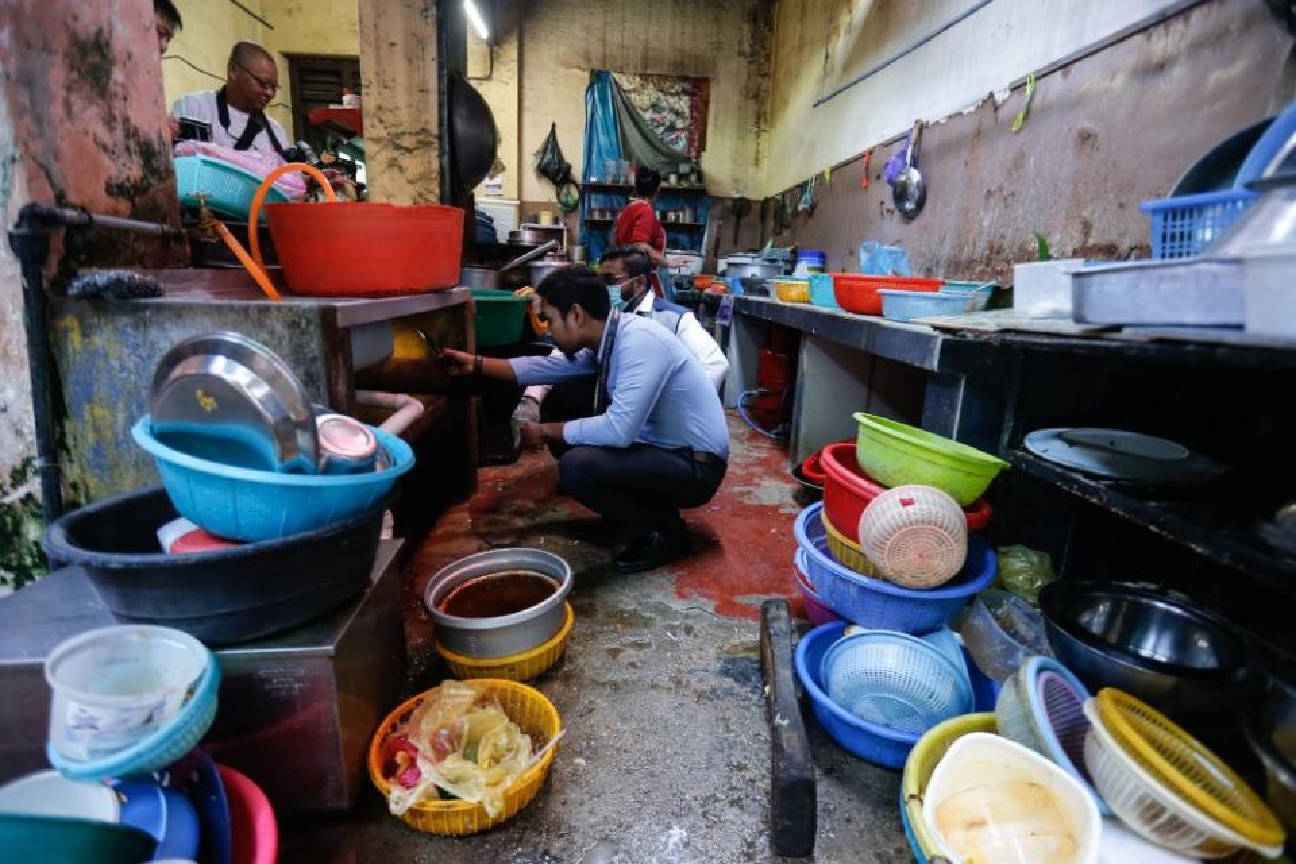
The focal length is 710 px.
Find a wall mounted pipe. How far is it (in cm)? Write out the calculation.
Position in the image: (38, 323)
Endpoints: (46, 523), (60, 207)
Apparent span = √((60 − 46)² + (523 − 207)²) = 316 px
Physical span ≈ 63.9 cm
Distance = focal length × physical span ÷ apparent span = 710 × 63.9 ÷ 316 = 143.6 cm
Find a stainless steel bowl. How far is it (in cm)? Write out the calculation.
Position in the image: (1150, 647)
Endpoints: (1040, 606), (1253, 687)
Apparent span = √((1253 − 1040)² + (687 − 606)²) = 228 px
Physical span ≈ 45.6 cm
Distance = focal length × physical span ÷ apparent span = 710 × 45.6 ÷ 228 = 142.0 cm
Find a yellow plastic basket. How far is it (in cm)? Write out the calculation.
Position in the image: (515, 795)
Endpoints: (401, 817), (556, 714)
Apparent span = √((556 − 401)² + (817 − 714)²) = 186 px
Physical span ≈ 35.3 cm
Distance = focal length × physical span ÷ apparent span = 710 × 35.3 ÷ 186 = 134.7 cm
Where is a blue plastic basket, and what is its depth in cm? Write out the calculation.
Position in the image: (269, 490)
Endpoints: (164, 485), (385, 493)
Apparent span = √((385 − 164)² + (493 − 485)²) = 221 px
Physical span ≈ 36.2 cm
Distance = focal length × physical span ÷ apparent span = 710 × 36.2 ÷ 221 = 116.3 cm
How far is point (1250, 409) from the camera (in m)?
1.798
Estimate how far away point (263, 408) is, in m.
1.153
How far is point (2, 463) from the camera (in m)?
1.531
